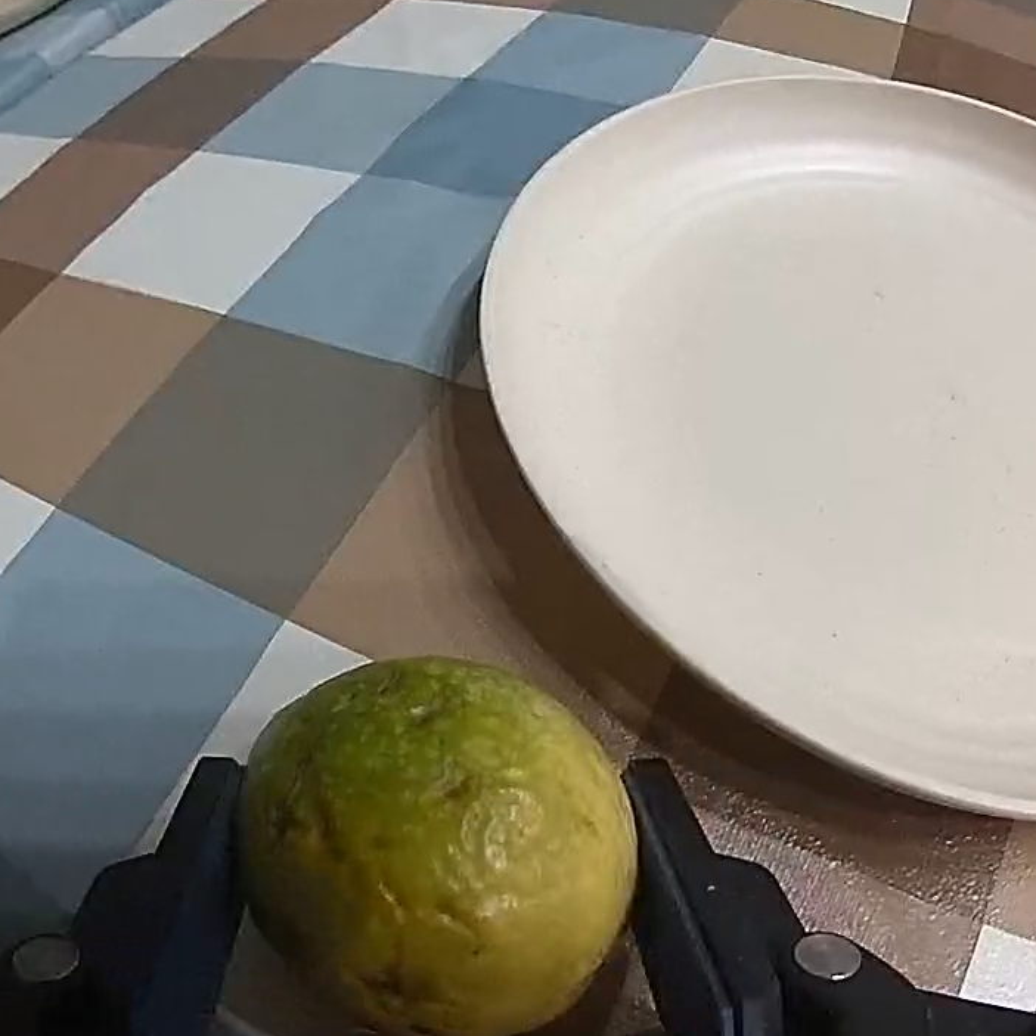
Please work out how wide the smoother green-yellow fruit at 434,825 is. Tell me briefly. 4.6cm or so.
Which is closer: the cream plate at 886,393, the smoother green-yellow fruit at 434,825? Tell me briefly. the smoother green-yellow fruit
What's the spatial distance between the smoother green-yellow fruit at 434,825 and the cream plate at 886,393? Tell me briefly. Just about 14.0cm.
